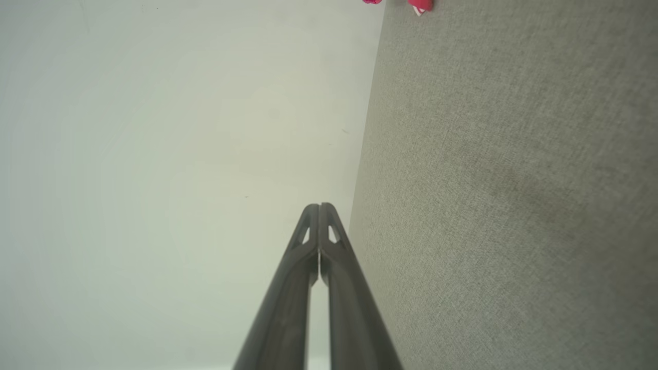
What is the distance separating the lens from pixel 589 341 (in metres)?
0.10

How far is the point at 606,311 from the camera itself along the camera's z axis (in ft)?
0.32

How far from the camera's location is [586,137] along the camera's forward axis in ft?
0.35

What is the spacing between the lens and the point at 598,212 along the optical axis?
101 millimetres

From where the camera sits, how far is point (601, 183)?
10.0cm

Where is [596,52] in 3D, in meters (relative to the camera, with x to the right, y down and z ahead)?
(0.114, -0.065, 0.100)

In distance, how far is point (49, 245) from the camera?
0.48 metres

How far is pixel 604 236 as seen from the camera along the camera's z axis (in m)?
0.10

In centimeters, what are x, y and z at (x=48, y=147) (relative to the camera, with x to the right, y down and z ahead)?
(-49.2, -10.0, 41.4)

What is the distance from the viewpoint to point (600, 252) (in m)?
0.10

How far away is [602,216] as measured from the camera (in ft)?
0.32
